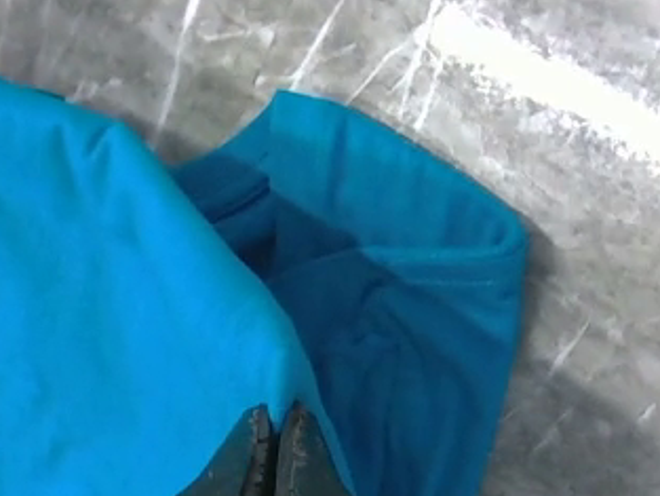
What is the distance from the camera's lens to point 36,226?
11.27 inches

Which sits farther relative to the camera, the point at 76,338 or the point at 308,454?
the point at 76,338

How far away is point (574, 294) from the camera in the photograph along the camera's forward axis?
0.686 feet

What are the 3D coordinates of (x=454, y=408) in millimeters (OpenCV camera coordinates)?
(33, 43, 220)

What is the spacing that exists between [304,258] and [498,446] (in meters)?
0.079

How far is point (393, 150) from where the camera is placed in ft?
0.781

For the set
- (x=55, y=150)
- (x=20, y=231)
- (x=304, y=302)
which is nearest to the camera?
(x=304, y=302)

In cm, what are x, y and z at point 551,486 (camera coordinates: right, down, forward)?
(5.7, 6.1, 21.0)

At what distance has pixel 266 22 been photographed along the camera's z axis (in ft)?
0.913

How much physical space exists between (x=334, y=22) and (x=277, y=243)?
70mm

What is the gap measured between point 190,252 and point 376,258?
0.171 feet

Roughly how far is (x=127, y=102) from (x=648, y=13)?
0.195m

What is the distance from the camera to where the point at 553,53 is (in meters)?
0.216

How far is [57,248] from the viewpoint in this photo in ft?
0.929

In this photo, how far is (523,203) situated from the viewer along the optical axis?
0.718ft

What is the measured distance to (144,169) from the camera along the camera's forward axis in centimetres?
25.0

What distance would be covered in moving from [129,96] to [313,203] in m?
0.112

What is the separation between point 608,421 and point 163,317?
0.433ft

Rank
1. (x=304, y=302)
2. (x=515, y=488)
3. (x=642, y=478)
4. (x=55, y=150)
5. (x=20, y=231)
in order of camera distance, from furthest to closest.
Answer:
(x=20, y=231), (x=55, y=150), (x=304, y=302), (x=515, y=488), (x=642, y=478)

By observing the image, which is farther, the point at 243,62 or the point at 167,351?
the point at 243,62

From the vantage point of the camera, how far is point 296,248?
254 mm

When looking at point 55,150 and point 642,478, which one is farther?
point 55,150

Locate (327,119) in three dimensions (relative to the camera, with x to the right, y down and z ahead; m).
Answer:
(-0.001, -0.038, 0.251)
